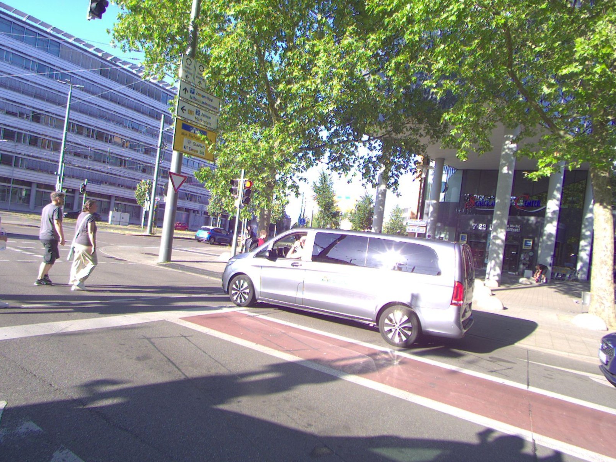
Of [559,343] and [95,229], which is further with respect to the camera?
[559,343]

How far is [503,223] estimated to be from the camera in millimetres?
23409

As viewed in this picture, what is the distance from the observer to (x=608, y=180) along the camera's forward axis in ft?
39.2

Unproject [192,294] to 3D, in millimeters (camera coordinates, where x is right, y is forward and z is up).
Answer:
(-2754, 8877, -1452)

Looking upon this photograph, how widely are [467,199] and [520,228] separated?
871 cm

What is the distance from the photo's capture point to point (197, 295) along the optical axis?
874 centimetres

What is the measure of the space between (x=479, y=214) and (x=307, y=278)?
35151 mm

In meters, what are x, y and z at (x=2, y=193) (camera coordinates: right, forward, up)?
(-45.02, 53.99, 5.40)

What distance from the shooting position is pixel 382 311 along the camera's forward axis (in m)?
6.87

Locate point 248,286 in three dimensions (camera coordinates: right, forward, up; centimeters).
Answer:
(-127, 800, -113)

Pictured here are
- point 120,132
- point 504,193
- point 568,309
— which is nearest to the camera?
point 568,309

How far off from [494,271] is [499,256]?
0.88 m

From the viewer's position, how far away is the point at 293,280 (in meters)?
7.51

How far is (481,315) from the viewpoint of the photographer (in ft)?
34.3

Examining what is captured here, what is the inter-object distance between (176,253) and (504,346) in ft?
51.9

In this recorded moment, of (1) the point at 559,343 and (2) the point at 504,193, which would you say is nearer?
(1) the point at 559,343

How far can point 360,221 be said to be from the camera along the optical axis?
150ft

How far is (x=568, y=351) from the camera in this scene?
7.72 meters

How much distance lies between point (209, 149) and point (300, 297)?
10054 mm

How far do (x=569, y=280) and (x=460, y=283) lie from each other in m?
31.9

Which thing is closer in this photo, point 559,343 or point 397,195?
point 559,343

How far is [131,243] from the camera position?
22.3m

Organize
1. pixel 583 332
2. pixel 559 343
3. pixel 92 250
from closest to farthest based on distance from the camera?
1. pixel 92 250
2. pixel 559 343
3. pixel 583 332
